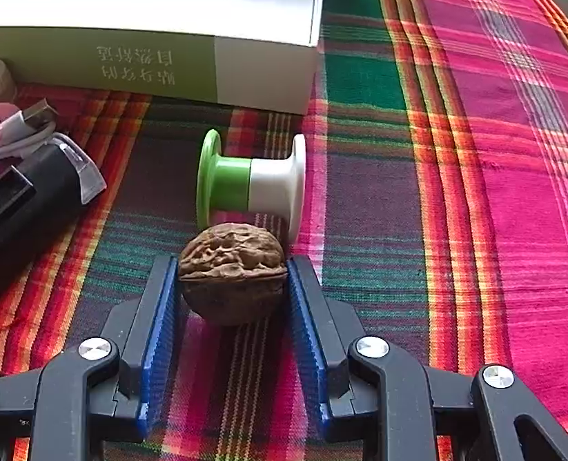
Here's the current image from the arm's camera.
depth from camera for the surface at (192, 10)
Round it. It's roughly 8 inches from the lens.
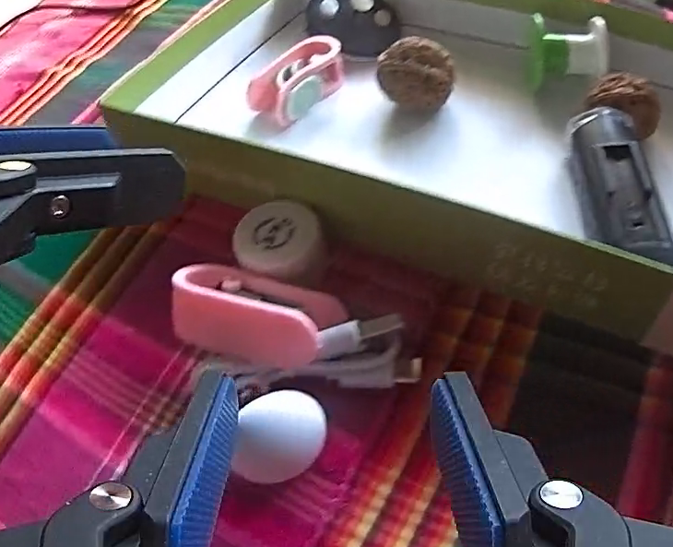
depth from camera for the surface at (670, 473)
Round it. It's roughly 5 inches from the lens.
